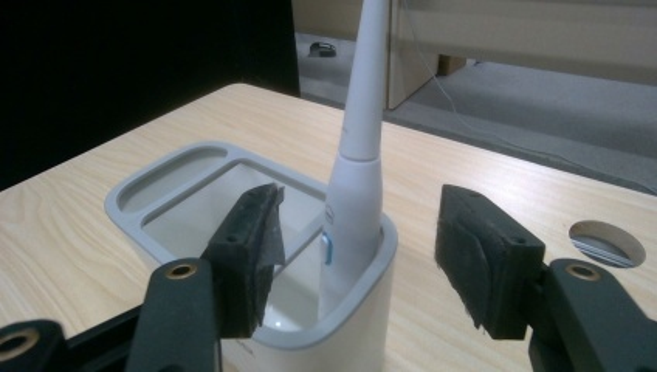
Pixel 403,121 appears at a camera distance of 5.3 ft.
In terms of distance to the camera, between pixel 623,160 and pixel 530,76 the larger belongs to pixel 530,76.
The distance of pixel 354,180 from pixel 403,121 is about 5.1 ft.
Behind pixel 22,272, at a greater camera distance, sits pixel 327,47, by 6.5 ft.
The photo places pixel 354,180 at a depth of 0.4 ft.
